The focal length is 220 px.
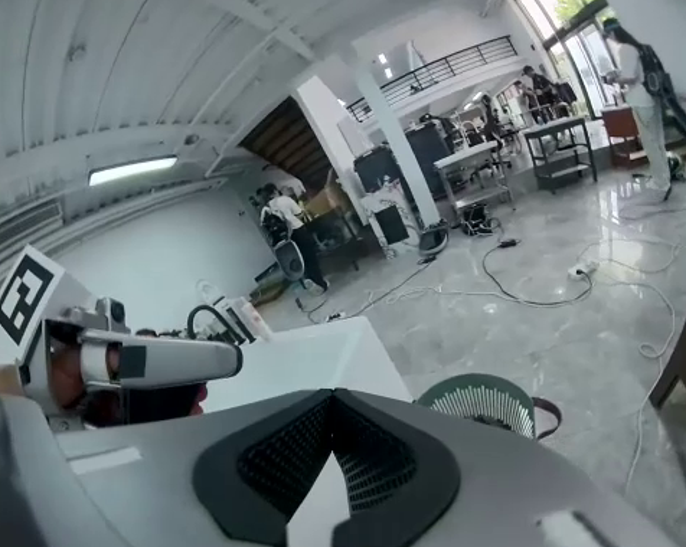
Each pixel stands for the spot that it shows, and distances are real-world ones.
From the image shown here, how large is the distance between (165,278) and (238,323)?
300.4 centimetres

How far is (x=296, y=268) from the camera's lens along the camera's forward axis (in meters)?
2.443

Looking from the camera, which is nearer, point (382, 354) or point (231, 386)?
point (382, 354)

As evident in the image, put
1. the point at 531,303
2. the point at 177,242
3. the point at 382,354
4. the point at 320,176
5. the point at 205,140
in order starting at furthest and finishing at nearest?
1. the point at 320,176
2. the point at 177,242
3. the point at 205,140
4. the point at 531,303
5. the point at 382,354

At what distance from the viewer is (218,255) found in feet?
12.366

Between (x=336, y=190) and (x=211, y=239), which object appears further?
(x=211, y=239)

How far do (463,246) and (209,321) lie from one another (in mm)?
3372

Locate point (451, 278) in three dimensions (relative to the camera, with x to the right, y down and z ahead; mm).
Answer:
(839, 34, 1589)

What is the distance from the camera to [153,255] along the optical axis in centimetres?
274.7

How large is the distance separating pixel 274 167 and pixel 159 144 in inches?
121.69

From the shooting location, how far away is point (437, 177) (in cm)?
264.3

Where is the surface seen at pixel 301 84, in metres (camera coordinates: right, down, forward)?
(-0.543, -2.594, 2.436)

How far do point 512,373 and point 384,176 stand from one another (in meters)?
2.598

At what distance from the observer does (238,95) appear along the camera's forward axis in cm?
228.4

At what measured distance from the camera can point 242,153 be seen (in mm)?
3573

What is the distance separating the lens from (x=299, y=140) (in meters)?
3.588

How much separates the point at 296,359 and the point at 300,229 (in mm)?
1993

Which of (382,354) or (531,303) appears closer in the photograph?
(382,354)

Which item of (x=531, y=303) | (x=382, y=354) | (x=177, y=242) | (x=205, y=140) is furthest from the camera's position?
(x=177, y=242)

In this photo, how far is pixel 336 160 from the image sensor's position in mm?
2869

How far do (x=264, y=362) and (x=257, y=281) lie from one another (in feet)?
12.462

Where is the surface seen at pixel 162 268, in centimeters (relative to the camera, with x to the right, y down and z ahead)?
(-281.8, -10.5, 282.5)

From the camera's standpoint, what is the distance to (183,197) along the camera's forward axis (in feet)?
11.144
